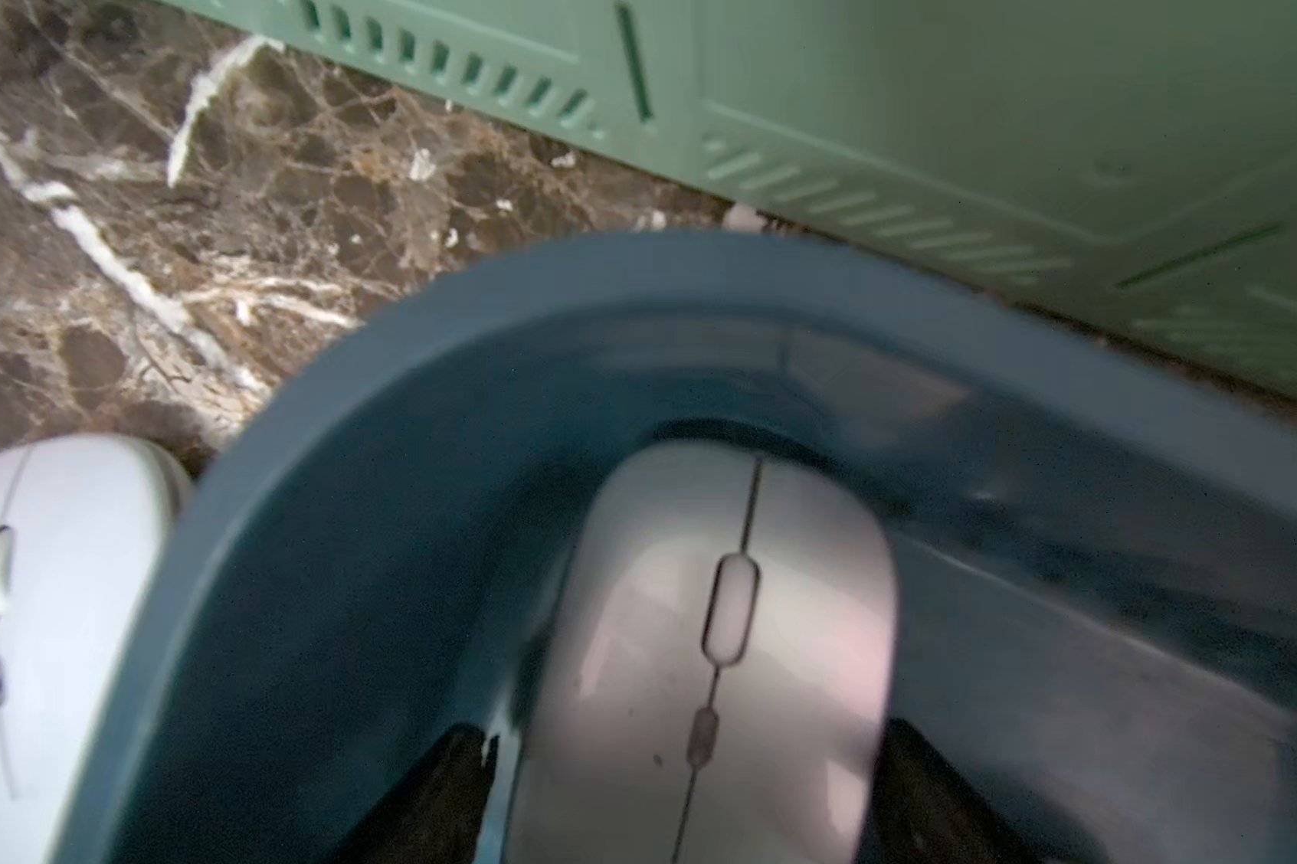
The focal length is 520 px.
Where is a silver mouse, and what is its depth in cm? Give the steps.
Location: (706, 636)
Edges: (545, 668), (880, 733)
Span in pixels = √((880 - 545)² + (733 - 668)²) = 341 px
Actual span ≈ 5.3 cm
Depth = focal length · actual span / span in pixels = 520 · 5.3 / 341 = 8.1 cm
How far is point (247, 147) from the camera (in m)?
0.111
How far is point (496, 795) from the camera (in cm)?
10.5
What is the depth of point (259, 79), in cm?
11.0
